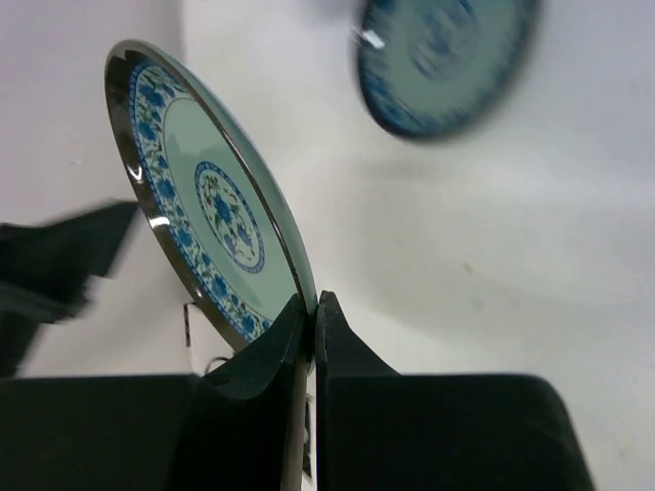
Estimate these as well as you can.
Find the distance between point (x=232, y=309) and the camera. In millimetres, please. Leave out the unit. 217
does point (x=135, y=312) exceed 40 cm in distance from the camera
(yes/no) yes
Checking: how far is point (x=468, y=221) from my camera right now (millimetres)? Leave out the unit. 292
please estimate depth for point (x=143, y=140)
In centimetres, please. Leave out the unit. 19.7
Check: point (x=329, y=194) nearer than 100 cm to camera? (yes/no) yes
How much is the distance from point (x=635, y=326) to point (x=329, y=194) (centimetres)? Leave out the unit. 27.2
